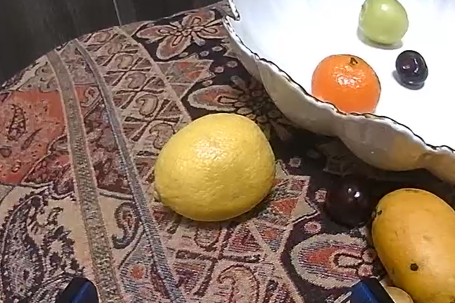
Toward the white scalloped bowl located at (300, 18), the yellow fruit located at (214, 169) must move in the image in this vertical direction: up.
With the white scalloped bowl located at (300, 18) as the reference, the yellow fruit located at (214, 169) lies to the left in the picture.
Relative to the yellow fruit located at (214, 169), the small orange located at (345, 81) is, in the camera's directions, 8.0 cm right, 5.8 cm up and 4.2 cm forward.
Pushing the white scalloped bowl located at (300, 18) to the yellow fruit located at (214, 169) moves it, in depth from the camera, closer
